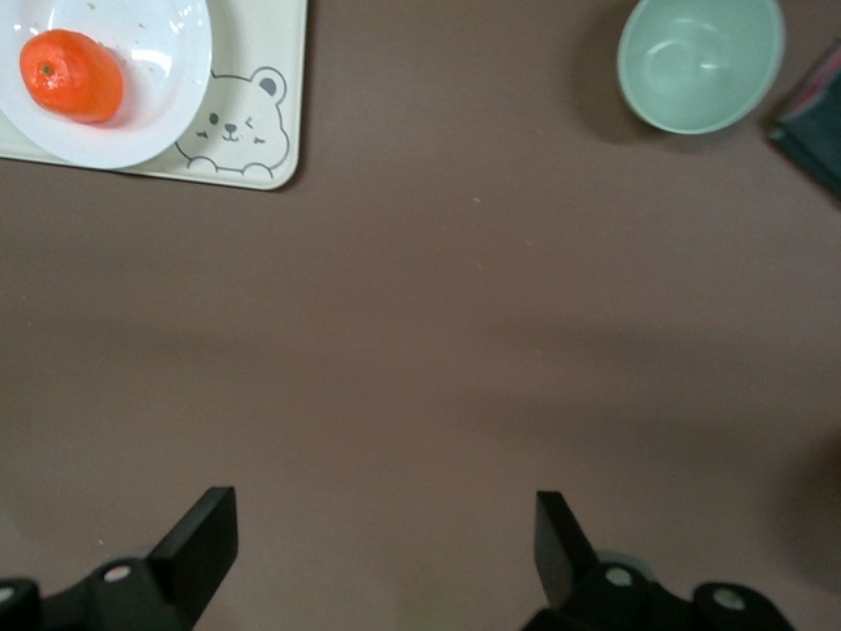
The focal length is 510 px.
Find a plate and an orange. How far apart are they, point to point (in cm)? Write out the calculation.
Plate: pixel (159, 40), depth ≈ 47.2 cm
Orange: pixel (71, 75), depth ≈ 43.0 cm
Gap across the image ≈ 7.5 cm
Depth gap = 47.2 - 43.0 = 4.2 cm
Distance = sqrt(gap across the image^2 + depth gap^2) = sqrt(7.5^2 + 4.2^2) = 8.6 cm
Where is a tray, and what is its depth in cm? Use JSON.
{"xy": [241, 141], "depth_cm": 49.1}
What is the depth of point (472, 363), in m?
0.526
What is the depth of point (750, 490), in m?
0.532
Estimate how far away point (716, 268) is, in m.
0.483
